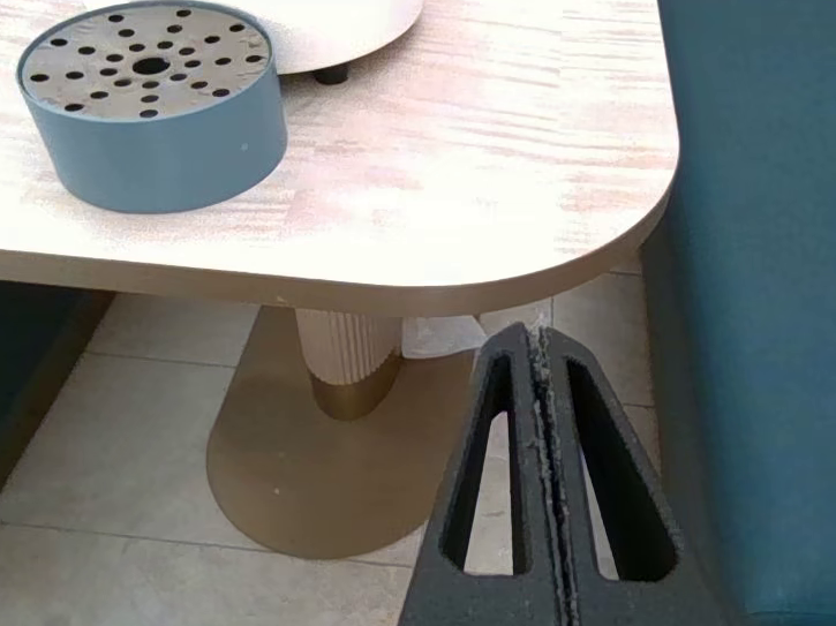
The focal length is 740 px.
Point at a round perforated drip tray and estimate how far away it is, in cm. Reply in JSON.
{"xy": [151, 60], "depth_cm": 36.7}
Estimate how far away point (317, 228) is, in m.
0.357
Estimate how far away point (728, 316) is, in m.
0.761
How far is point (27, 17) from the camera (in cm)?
49.6
